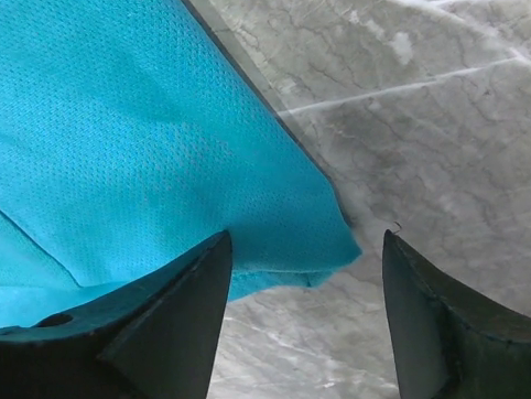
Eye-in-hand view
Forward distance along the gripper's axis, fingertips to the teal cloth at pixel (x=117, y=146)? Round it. The teal cloth at pixel (x=117, y=146) is 0.01 meters ahead.
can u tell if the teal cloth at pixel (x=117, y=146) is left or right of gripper left
